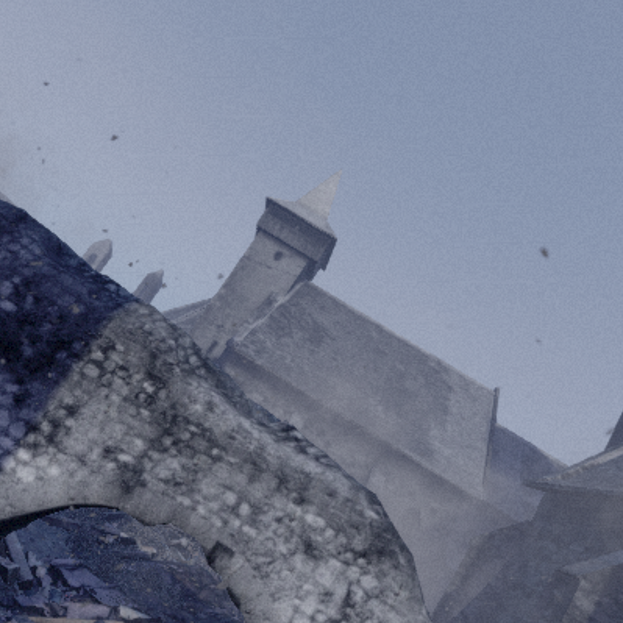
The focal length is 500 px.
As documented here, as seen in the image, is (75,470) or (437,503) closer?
(75,470)

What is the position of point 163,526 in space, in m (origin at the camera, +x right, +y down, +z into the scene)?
(-4.70, 6.85, 15.14)

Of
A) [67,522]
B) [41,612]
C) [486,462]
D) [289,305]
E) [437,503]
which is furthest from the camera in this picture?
[289,305]

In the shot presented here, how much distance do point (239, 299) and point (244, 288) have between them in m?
0.65

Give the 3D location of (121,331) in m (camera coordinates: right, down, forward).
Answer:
(-1.61, 0.19, 4.18)

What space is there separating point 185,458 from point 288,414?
1860 cm

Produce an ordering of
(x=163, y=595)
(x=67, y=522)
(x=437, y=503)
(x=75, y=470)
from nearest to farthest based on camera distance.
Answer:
(x=75, y=470) < (x=163, y=595) < (x=67, y=522) < (x=437, y=503)

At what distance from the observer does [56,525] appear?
35.4 ft

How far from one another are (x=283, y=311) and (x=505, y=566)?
1580cm

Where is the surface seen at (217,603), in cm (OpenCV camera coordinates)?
(-217, 675, 1089)

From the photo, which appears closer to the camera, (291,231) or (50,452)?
(50,452)

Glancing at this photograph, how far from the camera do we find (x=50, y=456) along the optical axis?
12.6ft

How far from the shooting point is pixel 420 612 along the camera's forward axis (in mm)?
3492

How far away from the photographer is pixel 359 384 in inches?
944

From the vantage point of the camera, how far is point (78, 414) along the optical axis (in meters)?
3.95

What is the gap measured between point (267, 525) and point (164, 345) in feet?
5.58

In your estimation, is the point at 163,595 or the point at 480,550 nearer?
the point at 163,595

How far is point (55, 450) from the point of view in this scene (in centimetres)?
386

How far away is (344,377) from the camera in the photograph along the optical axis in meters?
24.0

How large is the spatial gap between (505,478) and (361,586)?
22890mm

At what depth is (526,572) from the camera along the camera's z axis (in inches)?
502

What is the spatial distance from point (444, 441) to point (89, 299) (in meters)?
21.8

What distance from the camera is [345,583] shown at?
11.7ft
